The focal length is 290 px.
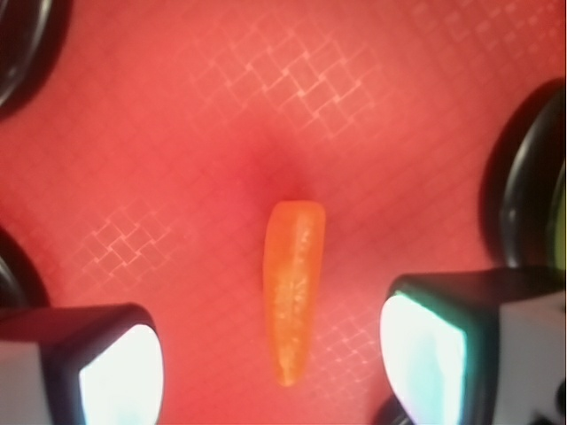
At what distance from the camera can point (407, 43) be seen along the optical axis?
0.089m

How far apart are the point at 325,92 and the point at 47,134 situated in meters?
0.098

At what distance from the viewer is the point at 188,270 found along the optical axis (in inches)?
4.35

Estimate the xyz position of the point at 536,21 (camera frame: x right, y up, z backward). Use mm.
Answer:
(92, 67, -84)

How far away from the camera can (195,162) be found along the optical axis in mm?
100

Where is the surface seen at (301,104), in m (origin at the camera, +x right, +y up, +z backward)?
(0.011, 0.037, -0.095)

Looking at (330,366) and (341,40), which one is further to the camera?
(330,366)

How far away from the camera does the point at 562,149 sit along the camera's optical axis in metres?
0.086

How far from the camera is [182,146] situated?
0.099 meters

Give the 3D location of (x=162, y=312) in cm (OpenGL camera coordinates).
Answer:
(-4.3, -3.8, -11.5)

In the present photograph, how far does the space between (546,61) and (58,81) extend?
0.554 ft

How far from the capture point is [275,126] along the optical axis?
0.097m

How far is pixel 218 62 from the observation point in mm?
92

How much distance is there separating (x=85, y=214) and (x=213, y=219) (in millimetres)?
48

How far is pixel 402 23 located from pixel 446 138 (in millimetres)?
40

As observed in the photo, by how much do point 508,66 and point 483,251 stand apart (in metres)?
0.066

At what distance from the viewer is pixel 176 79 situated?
9.3 centimetres

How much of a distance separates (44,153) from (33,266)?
0.046m

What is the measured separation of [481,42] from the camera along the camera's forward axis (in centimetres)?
8.8
